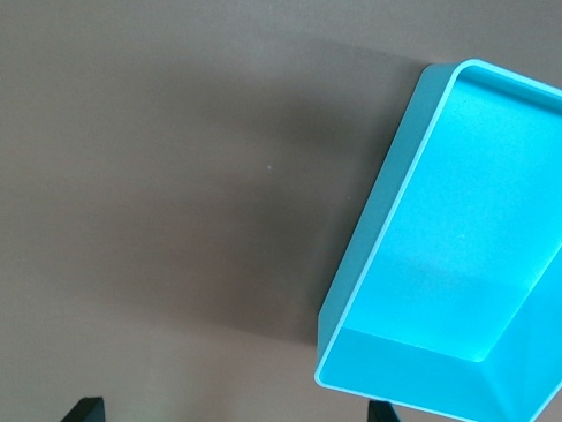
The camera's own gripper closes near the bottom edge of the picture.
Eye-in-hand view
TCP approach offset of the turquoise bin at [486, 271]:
13 inches.
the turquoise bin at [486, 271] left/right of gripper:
Right.
